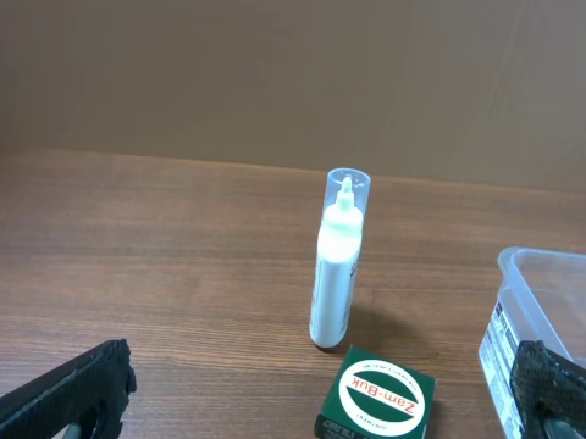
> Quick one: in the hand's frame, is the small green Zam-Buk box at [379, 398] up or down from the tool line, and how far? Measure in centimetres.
14.4 centimetres down
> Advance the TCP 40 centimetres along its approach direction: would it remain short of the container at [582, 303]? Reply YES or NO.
NO
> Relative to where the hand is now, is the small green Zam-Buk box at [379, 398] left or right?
Right
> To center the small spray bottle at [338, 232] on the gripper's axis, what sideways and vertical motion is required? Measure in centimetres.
1.0 centimetres right, 5.5 centimetres down
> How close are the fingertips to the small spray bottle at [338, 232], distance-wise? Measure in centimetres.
17.9 centimetres
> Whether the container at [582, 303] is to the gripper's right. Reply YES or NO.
YES
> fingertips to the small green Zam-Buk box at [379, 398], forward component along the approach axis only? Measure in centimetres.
10.9 centimetres
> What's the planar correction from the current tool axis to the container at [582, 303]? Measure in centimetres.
20.3 centimetres right, 12.1 centimetres down
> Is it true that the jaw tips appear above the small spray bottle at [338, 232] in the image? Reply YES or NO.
NO
